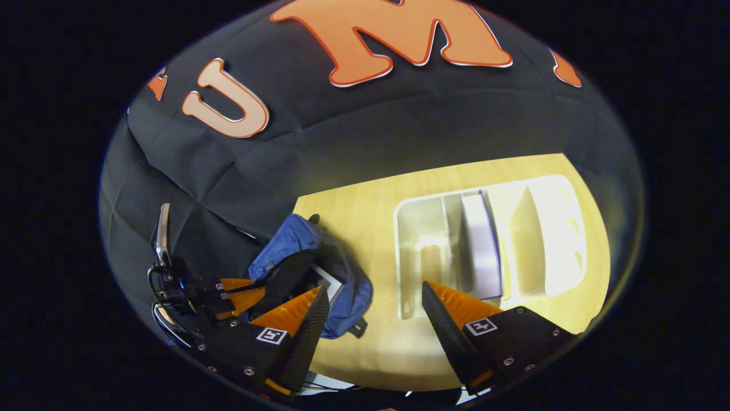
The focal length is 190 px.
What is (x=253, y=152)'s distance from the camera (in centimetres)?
45.0

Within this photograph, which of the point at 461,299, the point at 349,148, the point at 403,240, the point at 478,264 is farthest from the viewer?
the point at 349,148

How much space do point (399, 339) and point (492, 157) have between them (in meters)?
0.65

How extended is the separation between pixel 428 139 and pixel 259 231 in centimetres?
80.5

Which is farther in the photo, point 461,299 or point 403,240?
point 403,240

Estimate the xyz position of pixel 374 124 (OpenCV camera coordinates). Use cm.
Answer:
(2.0, -21.8, 36.5)

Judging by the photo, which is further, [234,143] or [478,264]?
[234,143]

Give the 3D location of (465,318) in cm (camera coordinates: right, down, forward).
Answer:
(5.8, 7.2, 7.6)

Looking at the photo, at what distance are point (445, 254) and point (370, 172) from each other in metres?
0.35

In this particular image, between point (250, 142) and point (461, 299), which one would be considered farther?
point (250, 142)

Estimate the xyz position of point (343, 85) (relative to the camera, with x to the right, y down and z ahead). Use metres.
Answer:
(-0.041, -0.265, 0.260)

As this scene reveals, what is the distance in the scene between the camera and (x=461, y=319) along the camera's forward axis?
76mm

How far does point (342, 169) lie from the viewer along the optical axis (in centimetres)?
55.3

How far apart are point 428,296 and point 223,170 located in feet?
2.38

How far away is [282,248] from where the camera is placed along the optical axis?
47.6cm

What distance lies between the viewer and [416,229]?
0.39 meters

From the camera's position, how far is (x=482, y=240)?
0.684 ft

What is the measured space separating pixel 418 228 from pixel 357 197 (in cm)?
30.7

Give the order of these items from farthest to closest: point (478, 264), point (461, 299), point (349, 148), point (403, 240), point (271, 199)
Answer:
1. point (271, 199)
2. point (349, 148)
3. point (403, 240)
4. point (478, 264)
5. point (461, 299)

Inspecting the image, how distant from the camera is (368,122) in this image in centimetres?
35.8

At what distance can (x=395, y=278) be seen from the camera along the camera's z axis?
0.44 metres

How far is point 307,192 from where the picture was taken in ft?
2.32

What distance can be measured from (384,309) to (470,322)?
40.9 cm
